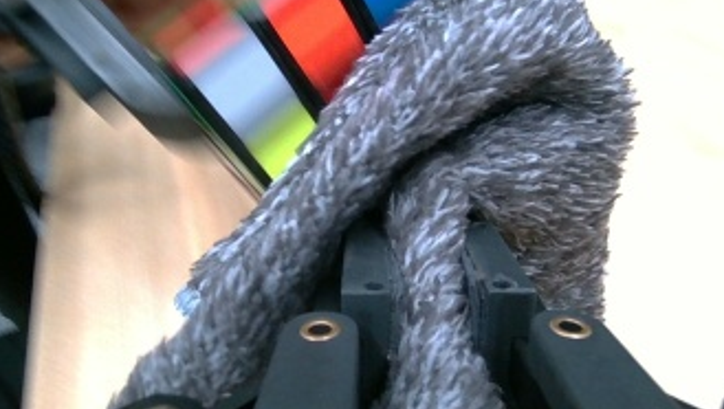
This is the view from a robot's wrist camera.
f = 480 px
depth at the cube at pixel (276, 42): 0.11 metres
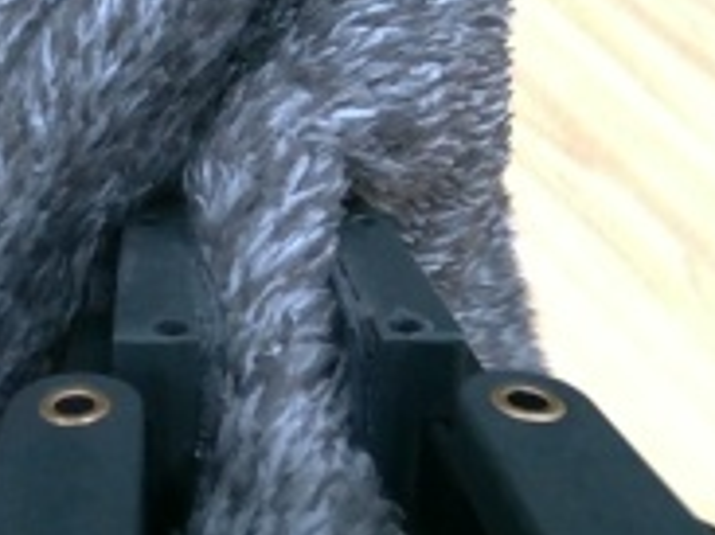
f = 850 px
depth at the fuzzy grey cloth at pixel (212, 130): 0.09 metres
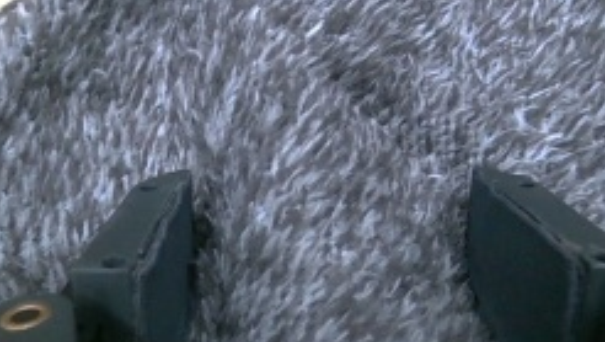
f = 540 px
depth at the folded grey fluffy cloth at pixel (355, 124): 0.11 metres
